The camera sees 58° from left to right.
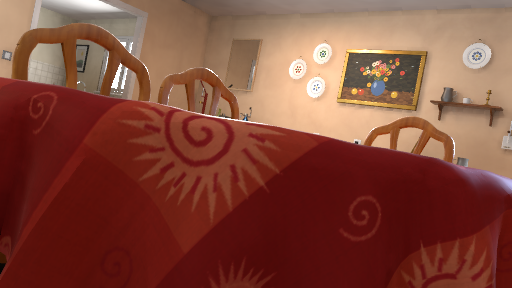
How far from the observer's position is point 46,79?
847.5 cm

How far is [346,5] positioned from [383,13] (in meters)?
0.409

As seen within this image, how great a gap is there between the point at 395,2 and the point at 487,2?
85.2 centimetres

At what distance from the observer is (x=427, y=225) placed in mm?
481

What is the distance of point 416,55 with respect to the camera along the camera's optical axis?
4691 millimetres

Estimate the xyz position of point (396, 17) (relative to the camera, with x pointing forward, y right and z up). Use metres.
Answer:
(4.892, 1.500, 1.351)

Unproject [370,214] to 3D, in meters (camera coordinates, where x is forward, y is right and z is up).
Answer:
(0.441, 0.110, -0.068)

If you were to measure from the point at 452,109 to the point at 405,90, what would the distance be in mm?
508

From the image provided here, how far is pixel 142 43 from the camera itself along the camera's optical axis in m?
5.703

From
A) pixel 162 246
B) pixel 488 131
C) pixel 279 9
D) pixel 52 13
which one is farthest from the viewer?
pixel 52 13

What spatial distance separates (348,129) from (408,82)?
31.73 inches

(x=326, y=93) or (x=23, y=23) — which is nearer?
(x=23, y=23)

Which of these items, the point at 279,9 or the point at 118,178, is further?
the point at 279,9

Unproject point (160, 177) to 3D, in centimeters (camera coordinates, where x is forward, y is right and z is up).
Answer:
(44.4, -9.2, -3.2)

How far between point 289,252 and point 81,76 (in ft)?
28.652

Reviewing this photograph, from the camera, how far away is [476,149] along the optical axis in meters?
4.263

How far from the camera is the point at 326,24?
17.734 ft

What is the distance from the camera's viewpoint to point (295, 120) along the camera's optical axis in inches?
216.68

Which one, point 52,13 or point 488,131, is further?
point 52,13

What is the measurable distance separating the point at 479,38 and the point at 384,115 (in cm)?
114.8

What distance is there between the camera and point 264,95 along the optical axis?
5.831 metres

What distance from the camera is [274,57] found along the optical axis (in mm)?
5809

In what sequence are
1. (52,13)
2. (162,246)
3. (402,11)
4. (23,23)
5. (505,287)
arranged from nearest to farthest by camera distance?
(162,246) < (505,287) < (23,23) < (402,11) < (52,13)
